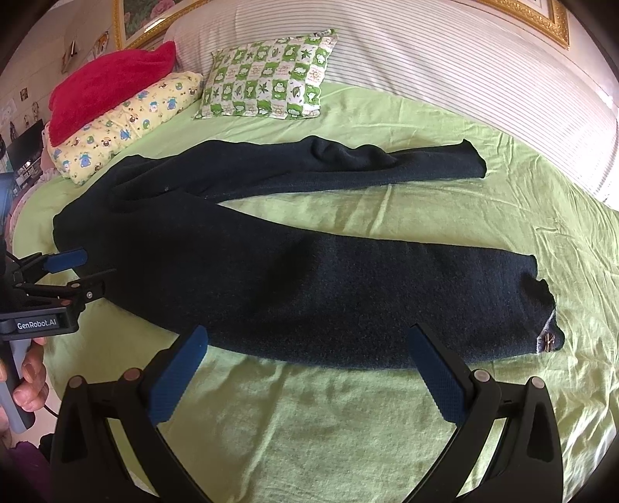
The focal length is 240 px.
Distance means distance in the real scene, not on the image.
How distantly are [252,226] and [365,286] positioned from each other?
0.386ft

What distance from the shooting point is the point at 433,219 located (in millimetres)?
226

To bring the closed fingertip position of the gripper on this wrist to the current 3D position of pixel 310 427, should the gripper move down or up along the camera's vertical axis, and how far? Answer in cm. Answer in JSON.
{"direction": "down", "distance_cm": 6.4}

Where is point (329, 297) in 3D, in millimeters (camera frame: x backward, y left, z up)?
(-163, -15, -29)

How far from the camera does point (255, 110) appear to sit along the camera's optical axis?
44.9cm

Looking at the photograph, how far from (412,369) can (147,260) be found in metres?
0.239

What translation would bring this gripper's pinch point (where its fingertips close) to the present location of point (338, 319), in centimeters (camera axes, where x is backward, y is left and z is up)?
(-2.2, -1.9, -0.6)

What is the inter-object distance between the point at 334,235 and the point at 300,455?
171mm

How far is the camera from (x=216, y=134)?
416 millimetres

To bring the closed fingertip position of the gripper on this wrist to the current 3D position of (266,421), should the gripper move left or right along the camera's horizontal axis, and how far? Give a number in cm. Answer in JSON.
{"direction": "left", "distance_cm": 2.6}

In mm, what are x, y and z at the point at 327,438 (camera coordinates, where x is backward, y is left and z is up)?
(-106, -11, -104)

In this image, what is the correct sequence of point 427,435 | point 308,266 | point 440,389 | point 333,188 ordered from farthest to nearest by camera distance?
point 333,188
point 308,266
point 427,435
point 440,389

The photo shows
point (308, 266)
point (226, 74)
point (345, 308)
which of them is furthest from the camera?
point (226, 74)

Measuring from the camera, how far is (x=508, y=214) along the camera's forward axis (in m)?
0.219

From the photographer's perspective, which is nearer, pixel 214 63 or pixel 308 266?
pixel 308 266

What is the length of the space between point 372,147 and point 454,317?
25.7 centimetres

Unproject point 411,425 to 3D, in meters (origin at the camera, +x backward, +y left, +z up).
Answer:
(-0.102, -0.060, -0.098)

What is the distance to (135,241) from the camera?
0.677 feet

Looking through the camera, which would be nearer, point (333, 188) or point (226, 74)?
point (333, 188)

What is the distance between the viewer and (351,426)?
4.27 inches

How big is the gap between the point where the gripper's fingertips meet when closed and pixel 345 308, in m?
0.036

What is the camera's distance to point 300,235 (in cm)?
21.0

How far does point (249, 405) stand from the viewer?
0.419 feet

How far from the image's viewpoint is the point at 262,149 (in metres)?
0.288

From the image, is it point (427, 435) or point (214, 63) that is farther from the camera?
point (214, 63)

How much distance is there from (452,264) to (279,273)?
0.468ft

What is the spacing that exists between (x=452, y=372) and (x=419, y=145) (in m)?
0.390
